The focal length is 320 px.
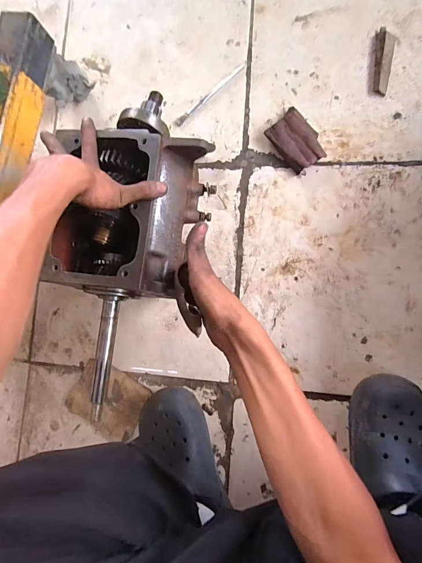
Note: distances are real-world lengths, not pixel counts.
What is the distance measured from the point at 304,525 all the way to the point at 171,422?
0.265 m

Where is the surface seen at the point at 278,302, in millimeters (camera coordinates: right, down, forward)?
(118, 36, 566)

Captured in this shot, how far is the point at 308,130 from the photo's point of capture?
1.862 feet

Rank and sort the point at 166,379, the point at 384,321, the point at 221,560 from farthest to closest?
the point at 166,379, the point at 384,321, the point at 221,560

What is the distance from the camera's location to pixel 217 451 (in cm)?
56.1

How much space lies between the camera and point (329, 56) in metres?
0.591

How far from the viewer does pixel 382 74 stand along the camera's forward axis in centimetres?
56.4

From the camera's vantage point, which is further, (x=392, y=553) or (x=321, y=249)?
(x=321, y=249)

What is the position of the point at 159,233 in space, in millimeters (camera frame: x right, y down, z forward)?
(-66, -63, 417)

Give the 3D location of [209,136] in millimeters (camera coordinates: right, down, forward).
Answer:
(-3, -278, 616)

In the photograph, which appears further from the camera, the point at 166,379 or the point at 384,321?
the point at 166,379

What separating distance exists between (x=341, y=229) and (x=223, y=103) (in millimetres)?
331

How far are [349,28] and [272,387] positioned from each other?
65.8 centimetres

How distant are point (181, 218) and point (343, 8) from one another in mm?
523

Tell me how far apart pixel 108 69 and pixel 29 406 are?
698 mm

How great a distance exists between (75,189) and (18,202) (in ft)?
0.179

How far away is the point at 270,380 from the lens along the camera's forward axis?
0.320 meters

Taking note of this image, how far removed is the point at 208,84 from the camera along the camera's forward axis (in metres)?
0.628

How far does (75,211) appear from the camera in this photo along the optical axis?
0.490 metres

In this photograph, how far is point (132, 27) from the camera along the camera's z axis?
2.188 feet

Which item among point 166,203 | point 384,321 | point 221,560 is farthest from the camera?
point 384,321

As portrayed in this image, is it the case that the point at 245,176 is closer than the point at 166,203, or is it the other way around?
the point at 166,203

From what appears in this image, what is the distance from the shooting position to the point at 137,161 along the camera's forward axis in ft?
1.442
